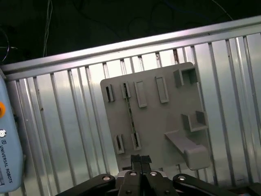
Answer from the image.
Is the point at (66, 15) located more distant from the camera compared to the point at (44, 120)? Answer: yes
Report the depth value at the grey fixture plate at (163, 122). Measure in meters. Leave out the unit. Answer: 0.353
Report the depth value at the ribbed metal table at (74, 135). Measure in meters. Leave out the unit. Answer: 0.362
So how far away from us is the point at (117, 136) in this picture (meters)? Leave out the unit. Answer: 0.342
